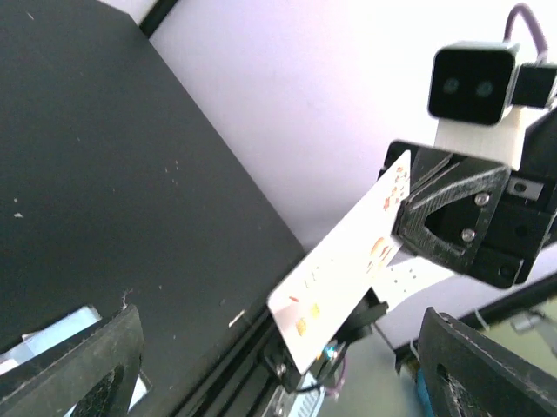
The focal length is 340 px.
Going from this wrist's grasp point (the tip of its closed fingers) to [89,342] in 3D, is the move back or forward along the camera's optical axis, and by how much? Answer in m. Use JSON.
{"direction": "back", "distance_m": 0.025}

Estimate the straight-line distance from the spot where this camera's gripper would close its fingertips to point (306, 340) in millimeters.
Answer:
26

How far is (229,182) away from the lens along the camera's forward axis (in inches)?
26.75

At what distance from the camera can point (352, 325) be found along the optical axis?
0.449 meters

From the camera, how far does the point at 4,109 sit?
380 mm

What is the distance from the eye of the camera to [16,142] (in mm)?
366

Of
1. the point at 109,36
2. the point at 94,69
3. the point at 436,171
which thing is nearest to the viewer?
the point at 436,171

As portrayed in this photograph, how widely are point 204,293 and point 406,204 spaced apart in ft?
1.172

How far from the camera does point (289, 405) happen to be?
438mm

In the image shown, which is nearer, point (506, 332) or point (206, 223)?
point (206, 223)

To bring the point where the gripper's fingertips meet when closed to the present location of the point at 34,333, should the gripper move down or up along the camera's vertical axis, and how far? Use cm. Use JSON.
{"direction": "down", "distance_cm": 6.6}

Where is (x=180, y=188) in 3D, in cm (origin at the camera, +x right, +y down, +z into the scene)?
(-15.7, -3.5, 54.5)

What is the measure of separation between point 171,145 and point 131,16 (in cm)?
45.5

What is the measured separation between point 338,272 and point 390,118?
0.676 metres

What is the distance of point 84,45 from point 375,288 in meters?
0.621

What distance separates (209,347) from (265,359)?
0.086m

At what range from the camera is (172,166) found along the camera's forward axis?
1.859 ft

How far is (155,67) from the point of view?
0.743 meters

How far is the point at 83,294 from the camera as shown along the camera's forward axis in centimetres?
32.3

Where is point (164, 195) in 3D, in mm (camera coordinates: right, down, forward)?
(-169, -22, 502)

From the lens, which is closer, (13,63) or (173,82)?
(13,63)

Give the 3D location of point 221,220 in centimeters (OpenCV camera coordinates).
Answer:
(-9.8, 1.6, 57.9)

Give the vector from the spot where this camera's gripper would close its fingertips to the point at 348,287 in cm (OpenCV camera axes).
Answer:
(2.5, -0.5, 3.1)

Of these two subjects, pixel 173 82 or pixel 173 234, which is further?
pixel 173 82

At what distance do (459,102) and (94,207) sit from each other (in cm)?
38.0

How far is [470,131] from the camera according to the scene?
20.1 centimetres

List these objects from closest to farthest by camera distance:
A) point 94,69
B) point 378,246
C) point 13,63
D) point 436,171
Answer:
point 378,246, point 436,171, point 13,63, point 94,69
